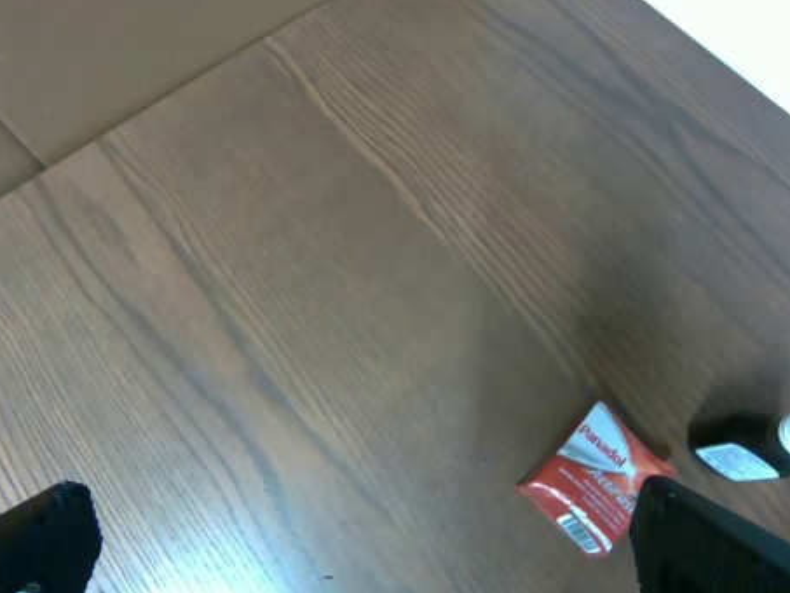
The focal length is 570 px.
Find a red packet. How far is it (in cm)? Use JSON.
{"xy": [585, 485], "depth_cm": 39.5}
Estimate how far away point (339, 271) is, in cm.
49.1
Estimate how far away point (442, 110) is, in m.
0.55
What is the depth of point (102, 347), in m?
0.47
